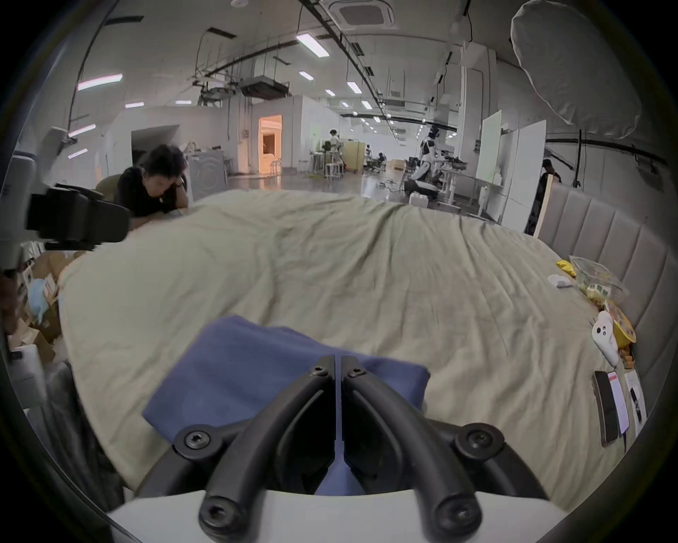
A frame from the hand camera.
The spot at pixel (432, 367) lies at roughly 19.8 cm from the camera.
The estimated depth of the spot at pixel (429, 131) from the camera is 305.3 cm.
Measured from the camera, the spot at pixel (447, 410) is 15.1 cm away.
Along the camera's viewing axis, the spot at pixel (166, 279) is 29.6 cm out.
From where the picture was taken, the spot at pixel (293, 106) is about 521.4 cm away.
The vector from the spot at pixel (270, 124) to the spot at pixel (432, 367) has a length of 826.8 cm.
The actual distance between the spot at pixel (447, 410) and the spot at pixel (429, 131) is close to 441.8 cm.
